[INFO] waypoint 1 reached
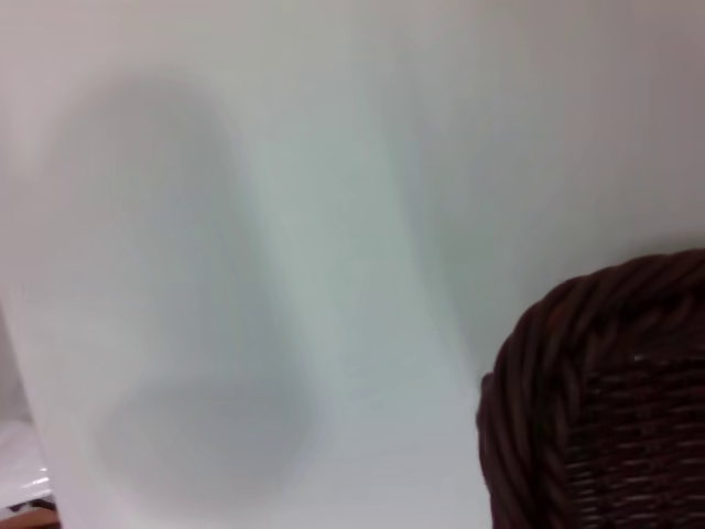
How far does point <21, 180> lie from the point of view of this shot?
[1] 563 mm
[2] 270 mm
2
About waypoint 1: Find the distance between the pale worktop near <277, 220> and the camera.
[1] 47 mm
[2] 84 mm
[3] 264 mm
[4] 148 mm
3
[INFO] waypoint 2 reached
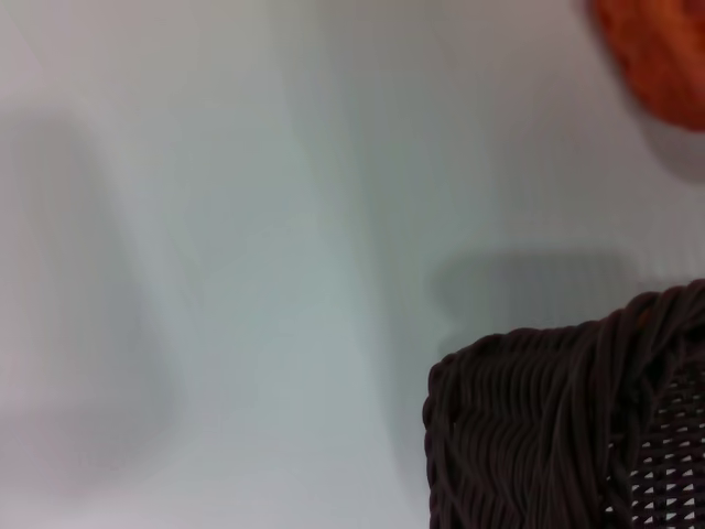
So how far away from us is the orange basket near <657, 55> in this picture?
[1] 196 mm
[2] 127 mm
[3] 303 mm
3
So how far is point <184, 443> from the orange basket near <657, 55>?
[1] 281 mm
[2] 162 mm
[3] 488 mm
1
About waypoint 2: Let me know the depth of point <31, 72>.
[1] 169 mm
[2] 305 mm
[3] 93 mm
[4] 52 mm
2
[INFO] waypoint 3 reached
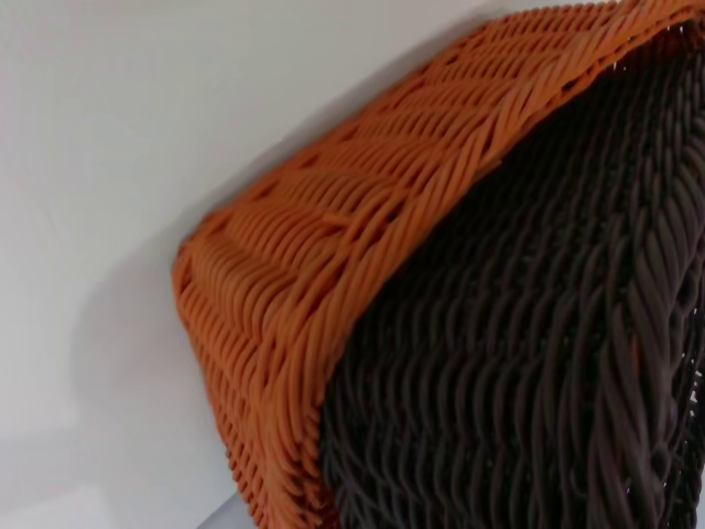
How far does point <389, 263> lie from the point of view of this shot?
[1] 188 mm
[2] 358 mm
1
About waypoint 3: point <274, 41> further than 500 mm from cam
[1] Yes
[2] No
2
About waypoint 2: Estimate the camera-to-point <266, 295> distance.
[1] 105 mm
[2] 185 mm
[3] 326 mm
3
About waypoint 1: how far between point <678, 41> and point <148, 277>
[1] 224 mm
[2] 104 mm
1
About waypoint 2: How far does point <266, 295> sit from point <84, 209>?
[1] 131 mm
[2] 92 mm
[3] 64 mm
2
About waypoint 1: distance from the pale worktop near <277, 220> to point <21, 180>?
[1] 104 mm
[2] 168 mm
1
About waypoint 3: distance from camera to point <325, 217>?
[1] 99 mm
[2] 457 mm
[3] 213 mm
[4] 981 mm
3
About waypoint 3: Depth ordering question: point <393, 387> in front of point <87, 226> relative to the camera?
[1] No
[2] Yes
2
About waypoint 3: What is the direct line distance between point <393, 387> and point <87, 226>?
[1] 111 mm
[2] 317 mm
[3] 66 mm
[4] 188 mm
1
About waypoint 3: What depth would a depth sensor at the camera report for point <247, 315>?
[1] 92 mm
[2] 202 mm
2
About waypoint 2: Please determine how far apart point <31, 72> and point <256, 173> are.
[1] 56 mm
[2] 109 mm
2
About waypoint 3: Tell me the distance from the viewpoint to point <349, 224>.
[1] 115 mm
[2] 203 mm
2
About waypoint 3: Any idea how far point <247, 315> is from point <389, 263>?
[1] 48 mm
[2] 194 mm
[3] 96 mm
1
